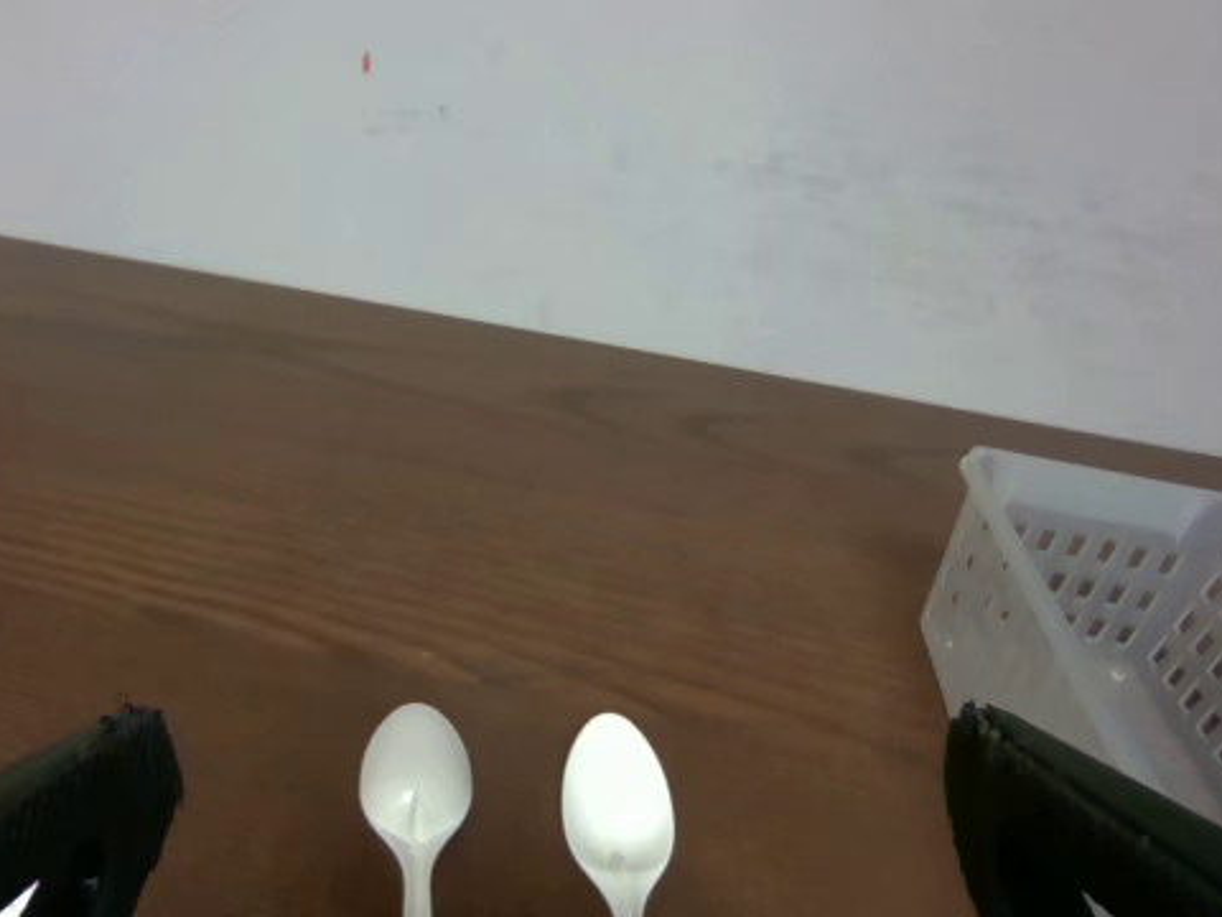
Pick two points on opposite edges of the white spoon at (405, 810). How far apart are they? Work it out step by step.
Physical size ≈ 3.3 cm
Endpoints: (365, 810), (467, 810)
Size in the image = 467 − 365 = 102 px
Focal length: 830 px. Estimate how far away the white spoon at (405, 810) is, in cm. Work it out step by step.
Depth = focal length × physical size / size in the image = 830 × 3.3 / 102 = 26.9 cm
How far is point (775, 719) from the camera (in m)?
0.332
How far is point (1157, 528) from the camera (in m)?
0.351
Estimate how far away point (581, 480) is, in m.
0.462
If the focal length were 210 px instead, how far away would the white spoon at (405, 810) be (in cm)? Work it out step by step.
Depth = focal length × physical size / size in the image = 210 × 3.3 / 102 = 6.8 cm
